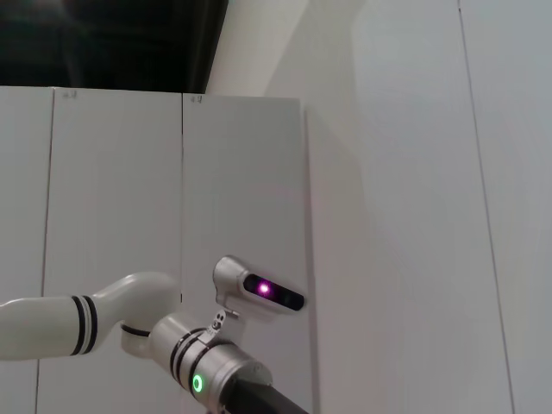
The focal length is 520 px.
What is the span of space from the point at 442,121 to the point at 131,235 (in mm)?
959

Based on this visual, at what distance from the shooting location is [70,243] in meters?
1.456

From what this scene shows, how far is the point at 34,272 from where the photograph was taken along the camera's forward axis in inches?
56.12

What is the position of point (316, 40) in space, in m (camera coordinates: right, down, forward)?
(0.097, -0.481, 1.497)

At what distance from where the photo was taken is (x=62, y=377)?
4.536ft

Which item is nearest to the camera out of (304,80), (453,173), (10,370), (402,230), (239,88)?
(453,173)

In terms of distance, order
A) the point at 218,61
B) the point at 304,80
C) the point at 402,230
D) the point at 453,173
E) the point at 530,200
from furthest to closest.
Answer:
the point at 218,61
the point at 304,80
the point at 402,230
the point at 453,173
the point at 530,200

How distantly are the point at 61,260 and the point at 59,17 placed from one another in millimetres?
3157

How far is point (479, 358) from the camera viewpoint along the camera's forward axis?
772 mm

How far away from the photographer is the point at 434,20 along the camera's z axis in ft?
2.917

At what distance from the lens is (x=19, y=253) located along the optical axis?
143.0cm

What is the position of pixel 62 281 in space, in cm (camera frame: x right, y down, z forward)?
(-59.7, 19.7, 143.3)

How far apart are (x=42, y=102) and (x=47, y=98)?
0.016m

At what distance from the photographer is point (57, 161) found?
149.4cm

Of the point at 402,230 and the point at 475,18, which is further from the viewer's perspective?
the point at 402,230

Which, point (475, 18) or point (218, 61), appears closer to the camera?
point (475, 18)

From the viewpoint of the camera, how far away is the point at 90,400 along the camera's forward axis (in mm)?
1382

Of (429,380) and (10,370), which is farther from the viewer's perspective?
(10,370)

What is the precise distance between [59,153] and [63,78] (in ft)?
10.673

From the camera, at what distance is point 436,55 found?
88.2cm

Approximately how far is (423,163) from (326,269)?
0.569m

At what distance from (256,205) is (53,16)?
3230 millimetres

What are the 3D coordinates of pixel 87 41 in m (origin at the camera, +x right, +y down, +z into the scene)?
(-1.523, -1.313, 4.128)
